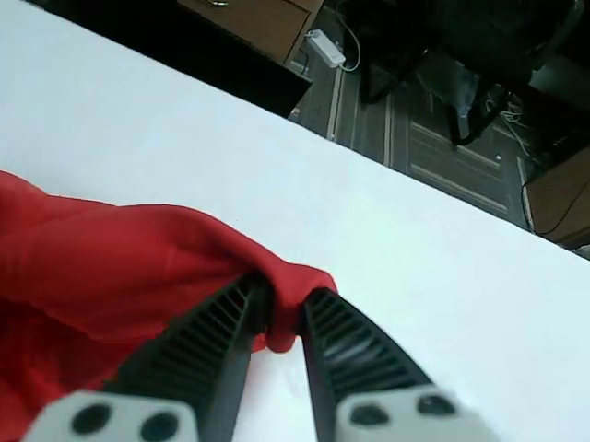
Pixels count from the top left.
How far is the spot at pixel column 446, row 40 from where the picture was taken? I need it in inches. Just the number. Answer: 51.0
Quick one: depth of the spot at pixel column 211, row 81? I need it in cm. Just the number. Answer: 101.9
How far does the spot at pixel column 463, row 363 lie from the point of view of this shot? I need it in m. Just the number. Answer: 0.331
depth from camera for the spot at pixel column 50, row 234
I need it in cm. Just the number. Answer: 17.1
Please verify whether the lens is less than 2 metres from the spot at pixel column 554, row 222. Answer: Yes
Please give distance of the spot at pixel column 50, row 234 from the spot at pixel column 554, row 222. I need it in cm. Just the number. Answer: 170.7
